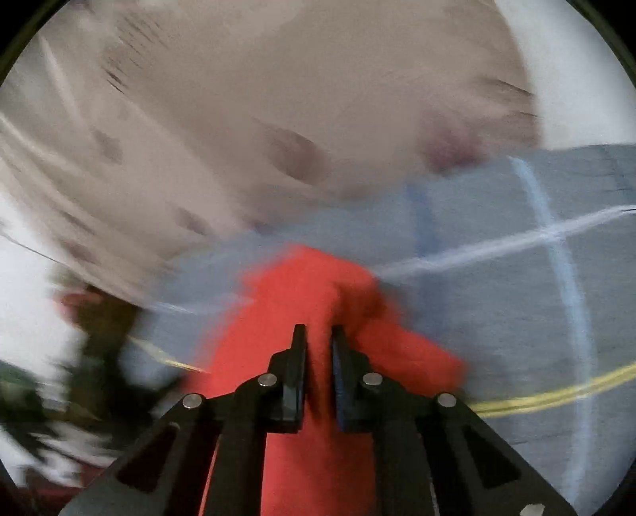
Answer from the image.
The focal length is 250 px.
**Distance of the point at [346, 189] from the lens?
a. 25.1 cm b. 75.4 cm c. 43.5 cm d. 130.7 cm**
a

**Distance of the point at [523, 285] from the lens?
a. 11.5 cm b. 5.3 cm c. 2.5 cm d. 1.1 cm**
a

**Distance of the point at [495, 166] from the lens?
a. 22.6 cm b. 15.5 cm**
b

**Distance of the point at [338, 66] from the lens?
a. 9.2 cm b. 13.7 cm**
b

**Distance of the point at [475, 312] from the lens?
a. 50.9 cm b. 13.0 cm c. 25.7 cm d. 6.6 cm**
b

**Distance of the point at [489, 350] from the lens?
a. 11.2 cm b. 18.5 cm**
a

